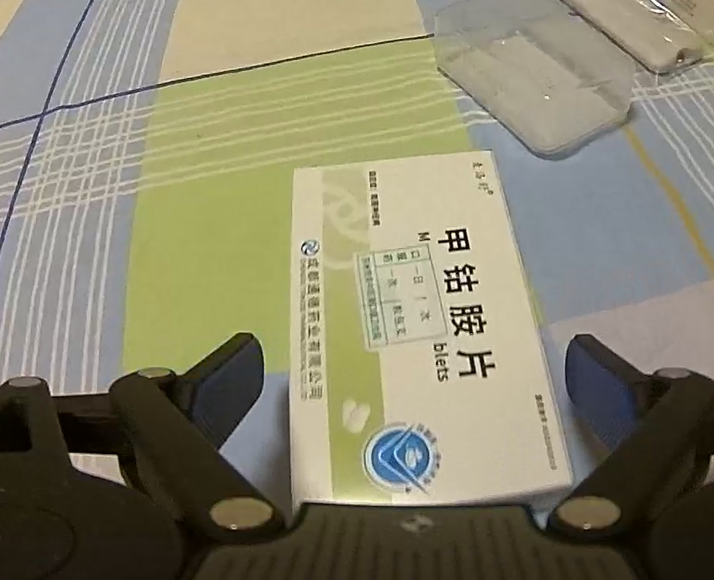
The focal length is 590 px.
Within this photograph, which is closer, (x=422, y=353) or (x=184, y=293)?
(x=422, y=353)

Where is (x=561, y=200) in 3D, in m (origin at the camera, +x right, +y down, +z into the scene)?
(0.079, -0.034, 0.217)

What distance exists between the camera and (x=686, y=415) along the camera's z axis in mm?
81

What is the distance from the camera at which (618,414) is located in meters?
0.108

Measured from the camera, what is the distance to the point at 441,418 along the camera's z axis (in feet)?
0.451

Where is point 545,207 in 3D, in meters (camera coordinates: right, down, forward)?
(0.072, -0.031, 0.217)

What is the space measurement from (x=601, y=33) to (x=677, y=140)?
83 millimetres

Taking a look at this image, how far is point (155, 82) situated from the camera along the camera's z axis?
0.290m

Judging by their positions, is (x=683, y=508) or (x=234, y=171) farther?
(x=234, y=171)

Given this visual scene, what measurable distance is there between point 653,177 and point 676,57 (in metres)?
0.085

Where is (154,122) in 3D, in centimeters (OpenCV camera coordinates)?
(-10.1, -7.9, 27.1)

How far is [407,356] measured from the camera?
0.147 meters

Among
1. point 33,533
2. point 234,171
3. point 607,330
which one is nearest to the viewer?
point 33,533

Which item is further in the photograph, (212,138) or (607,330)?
(212,138)

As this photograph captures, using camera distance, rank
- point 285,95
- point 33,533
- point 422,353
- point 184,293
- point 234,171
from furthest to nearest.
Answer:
point 285,95 → point 234,171 → point 184,293 → point 422,353 → point 33,533

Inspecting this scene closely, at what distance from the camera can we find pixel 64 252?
23.4cm

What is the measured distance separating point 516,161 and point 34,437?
0.672 ft

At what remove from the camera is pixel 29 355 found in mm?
209

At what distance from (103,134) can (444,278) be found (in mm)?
204

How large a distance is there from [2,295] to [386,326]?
178 mm

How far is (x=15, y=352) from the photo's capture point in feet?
0.689

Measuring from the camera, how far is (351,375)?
146 mm

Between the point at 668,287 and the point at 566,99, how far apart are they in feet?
0.344
